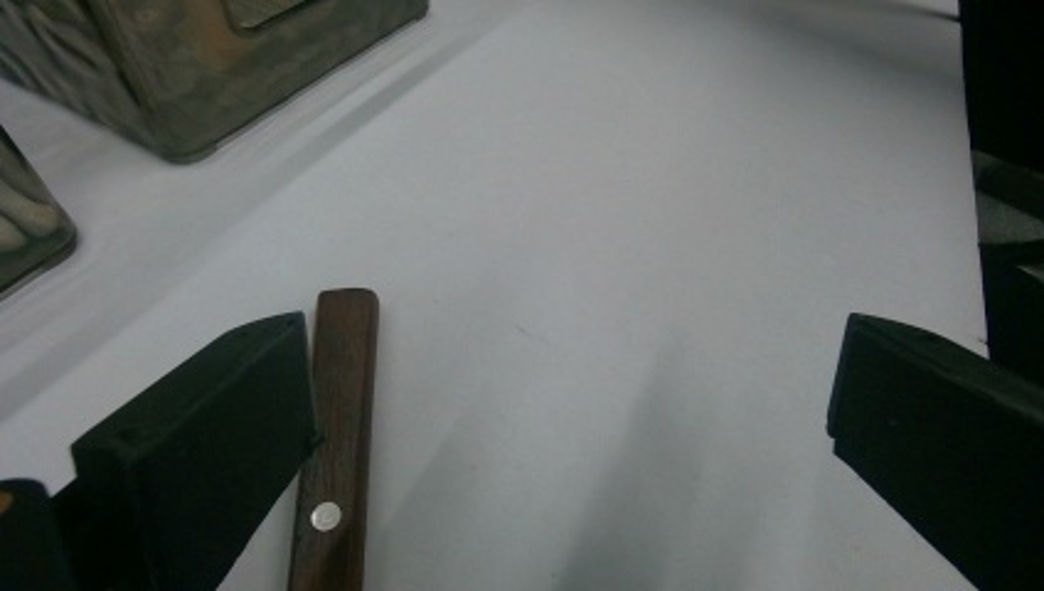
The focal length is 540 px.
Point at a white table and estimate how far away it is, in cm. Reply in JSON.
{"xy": [641, 222], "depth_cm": 18.9}
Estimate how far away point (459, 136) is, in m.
0.206
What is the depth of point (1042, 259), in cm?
103.1
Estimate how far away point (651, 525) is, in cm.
12.7
